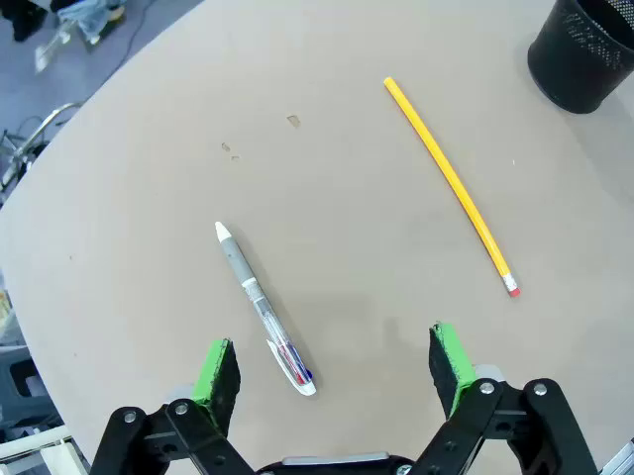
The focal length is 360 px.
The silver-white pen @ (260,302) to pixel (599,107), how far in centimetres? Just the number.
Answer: 33.1
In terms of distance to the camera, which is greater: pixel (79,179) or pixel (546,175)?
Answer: pixel (79,179)
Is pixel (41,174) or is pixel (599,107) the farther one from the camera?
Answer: pixel (41,174)
